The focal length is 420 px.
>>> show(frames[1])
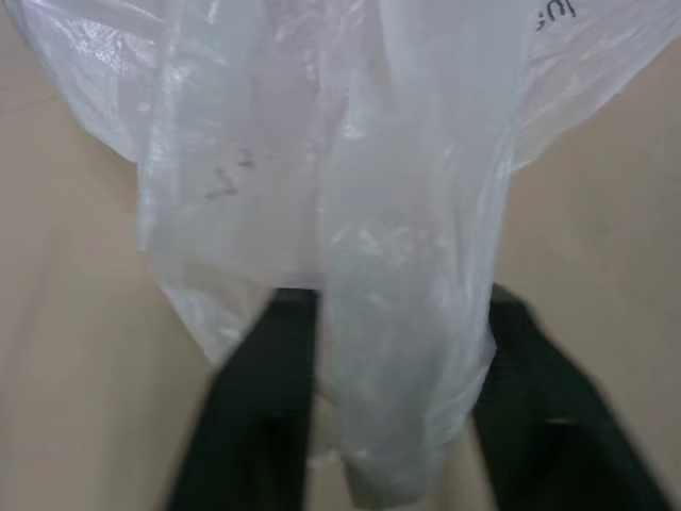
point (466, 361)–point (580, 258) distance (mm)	73
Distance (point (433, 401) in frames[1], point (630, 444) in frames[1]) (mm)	31
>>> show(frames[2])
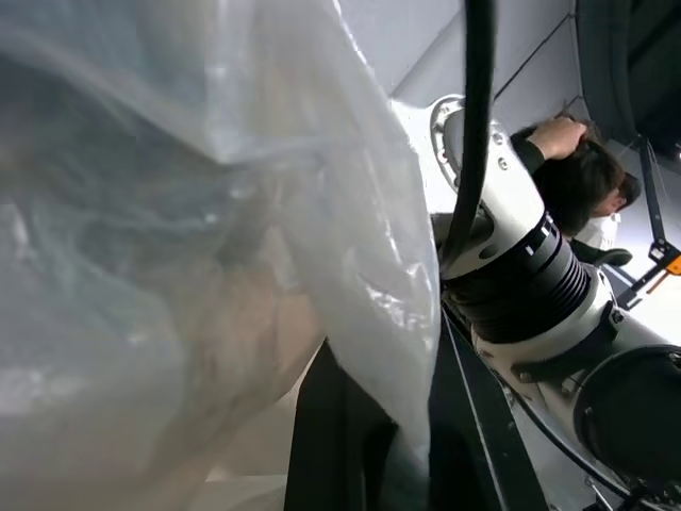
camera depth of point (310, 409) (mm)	66
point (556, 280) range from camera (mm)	184
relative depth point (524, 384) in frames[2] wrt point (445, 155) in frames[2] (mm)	65
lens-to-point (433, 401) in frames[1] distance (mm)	66
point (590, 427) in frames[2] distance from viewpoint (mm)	181
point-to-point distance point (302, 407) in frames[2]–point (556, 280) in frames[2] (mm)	154
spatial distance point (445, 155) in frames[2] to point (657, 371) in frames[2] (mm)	127
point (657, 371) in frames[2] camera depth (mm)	170
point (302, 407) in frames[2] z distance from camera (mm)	68
